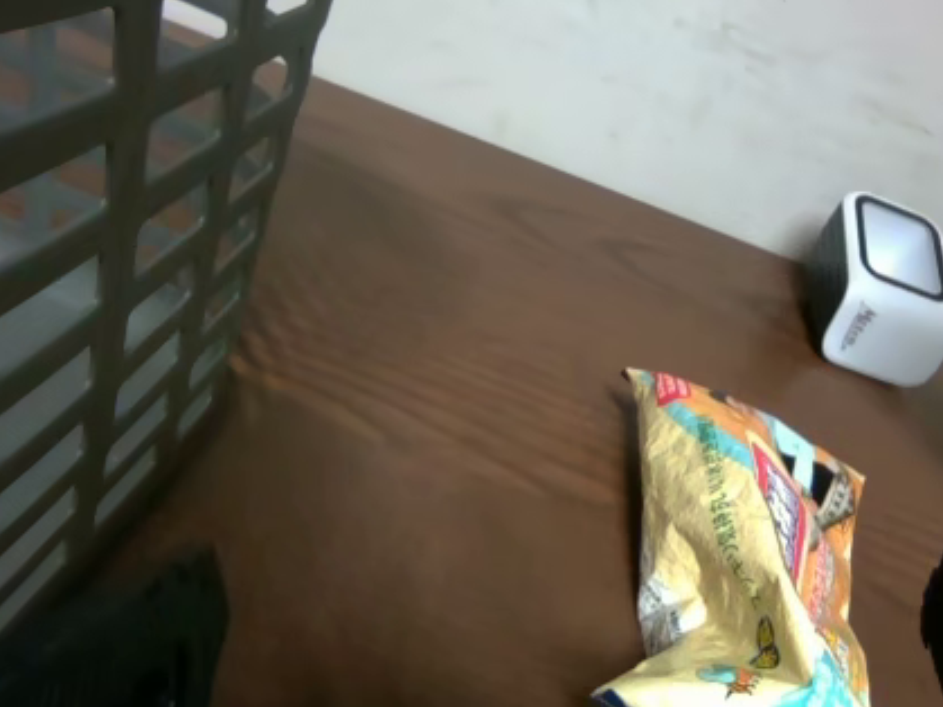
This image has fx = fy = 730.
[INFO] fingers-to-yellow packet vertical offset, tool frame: Down by 11 centimetres
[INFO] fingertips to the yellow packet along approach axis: 8 centimetres
